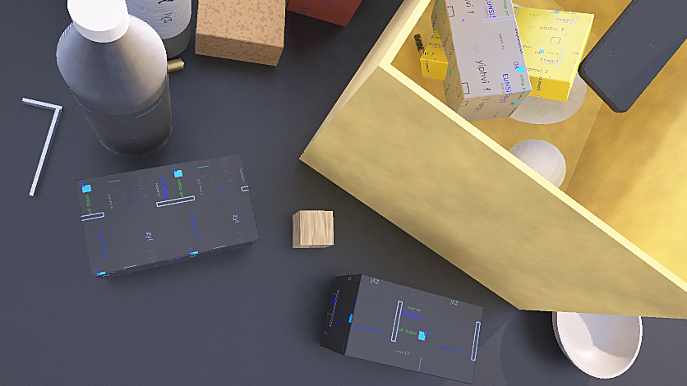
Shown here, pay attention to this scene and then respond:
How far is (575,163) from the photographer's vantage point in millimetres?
604

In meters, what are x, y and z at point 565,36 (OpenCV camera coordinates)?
(0.211, -0.148, 0.453)

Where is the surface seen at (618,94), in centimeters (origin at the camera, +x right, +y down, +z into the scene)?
(26.7, -9.6, 46.7)

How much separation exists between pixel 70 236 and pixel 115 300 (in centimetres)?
6.9

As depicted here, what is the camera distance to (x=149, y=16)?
39.6 centimetres

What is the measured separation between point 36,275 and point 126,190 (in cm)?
11.8

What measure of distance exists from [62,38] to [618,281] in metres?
0.430

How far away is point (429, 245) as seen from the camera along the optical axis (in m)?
0.514

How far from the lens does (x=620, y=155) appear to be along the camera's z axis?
0.539 m

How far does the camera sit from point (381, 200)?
476 mm

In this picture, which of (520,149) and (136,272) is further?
(520,149)

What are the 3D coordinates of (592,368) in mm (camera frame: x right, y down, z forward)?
(276, 194, 534)

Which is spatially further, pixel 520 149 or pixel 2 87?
pixel 520 149

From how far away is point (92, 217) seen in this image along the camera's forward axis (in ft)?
1.196

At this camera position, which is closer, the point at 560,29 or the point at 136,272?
the point at 136,272

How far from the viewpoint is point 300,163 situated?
1.622 ft

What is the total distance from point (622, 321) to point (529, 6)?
41.2cm

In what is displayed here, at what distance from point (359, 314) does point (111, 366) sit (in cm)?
21.8

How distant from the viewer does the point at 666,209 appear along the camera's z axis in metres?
0.434

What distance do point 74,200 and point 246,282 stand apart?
0.171 m

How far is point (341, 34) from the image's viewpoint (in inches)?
21.24
